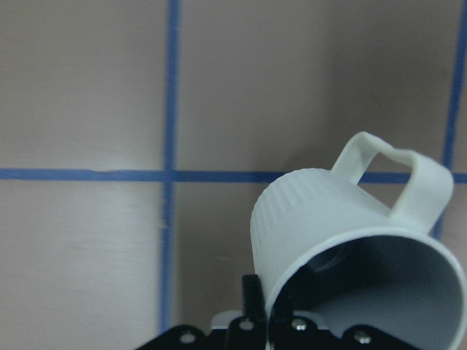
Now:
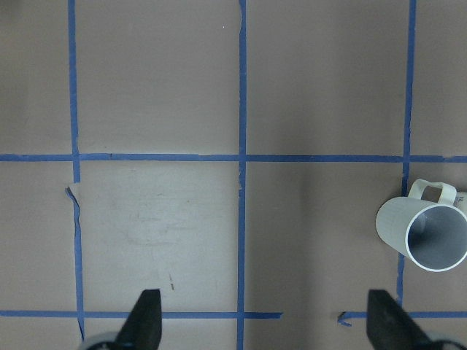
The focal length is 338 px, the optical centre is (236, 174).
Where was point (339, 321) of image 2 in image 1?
out of view
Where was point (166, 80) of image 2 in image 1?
out of view
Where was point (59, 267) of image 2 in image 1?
out of view
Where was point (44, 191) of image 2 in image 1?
out of view
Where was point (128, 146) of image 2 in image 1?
out of view
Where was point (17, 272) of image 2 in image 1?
out of view
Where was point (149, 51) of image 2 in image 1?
out of view
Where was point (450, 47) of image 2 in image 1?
out of view
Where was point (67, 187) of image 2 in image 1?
out of view
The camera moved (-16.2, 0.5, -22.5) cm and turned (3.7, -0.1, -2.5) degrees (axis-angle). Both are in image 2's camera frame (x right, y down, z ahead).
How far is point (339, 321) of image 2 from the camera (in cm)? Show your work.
Same point in image 1: out of view, so can't triangulate
Depth by eye ≈ 53.1 cm
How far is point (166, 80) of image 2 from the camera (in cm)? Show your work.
Same point in image 1: out of view, so can't triangulate
Depth by eye ≈ 49.0 cm
